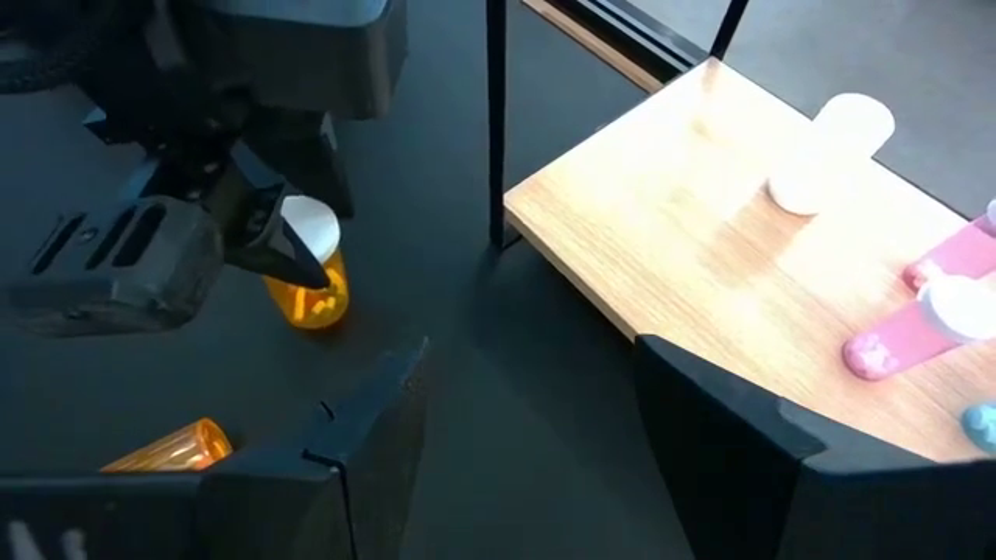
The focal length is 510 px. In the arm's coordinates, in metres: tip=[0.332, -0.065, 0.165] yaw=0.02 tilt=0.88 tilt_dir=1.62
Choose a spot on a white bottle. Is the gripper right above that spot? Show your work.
White bottle: pixel (824, 140)
Where the gripper would land: (529, 481)
Offset right in the image ≈ 0.149 m
Offset up in the image ≈ 0.145 m
Image right, in the arm's axes = (cos(yaw), sin(yaw)) = (cos(0.02), sin(0.02)) = (1.000, 0.020)
Image up, in the arm's axes = (-sin(yaw), cos(yaw)) = (-0.020, 1.000)
Move = offset right × image right + offset up × image up = 0.149 × (1.000, 0.020) + 0.145 × (-0.020, 1.000) = (0.146, 0.148) m
Goal = tip + move = (0.332, -0.065) + (0.146, 0.148) = (0.478, 0.083) m
Distance to move = √(0.146² + 0.148²) = 0.208 m
Lined up (within 0.02 m)? 0.208 ≥ 0.02, so no
